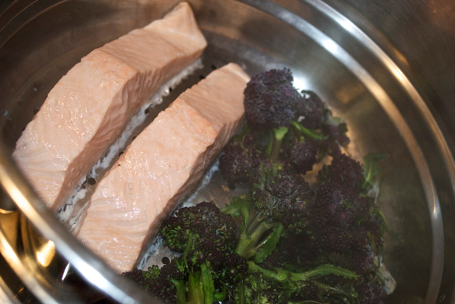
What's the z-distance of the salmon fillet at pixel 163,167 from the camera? 22.1 centimetres
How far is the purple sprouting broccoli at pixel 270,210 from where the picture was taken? 22.0 centimetres
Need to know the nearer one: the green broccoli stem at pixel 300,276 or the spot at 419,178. the green broccoli stem at pixel 300,276
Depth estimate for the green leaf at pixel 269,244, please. 21.7 centimetres
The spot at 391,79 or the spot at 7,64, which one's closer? the spot at 7,64
